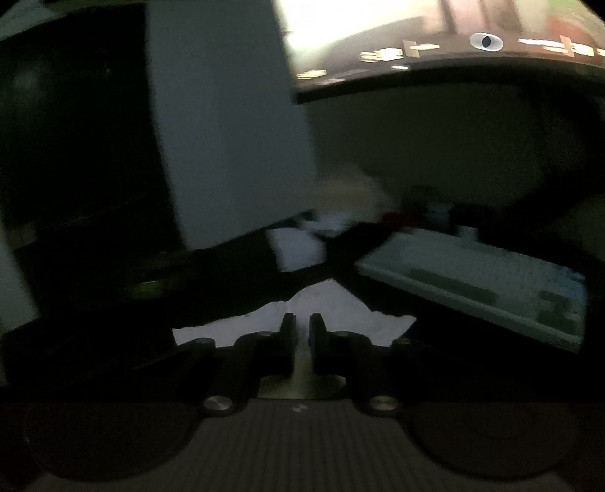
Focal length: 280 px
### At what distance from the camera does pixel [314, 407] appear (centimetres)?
Looks like 5.6 cm.

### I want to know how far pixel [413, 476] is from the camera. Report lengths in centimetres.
Looks like 3.4 cm.

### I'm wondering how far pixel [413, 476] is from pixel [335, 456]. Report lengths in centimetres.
I'd say 1.4 cm.

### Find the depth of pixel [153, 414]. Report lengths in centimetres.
4.8 cm, roughly.

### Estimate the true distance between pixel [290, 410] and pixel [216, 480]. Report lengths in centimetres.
Looks like 2.3 cm.

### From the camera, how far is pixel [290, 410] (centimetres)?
5.4 cm, roughly.

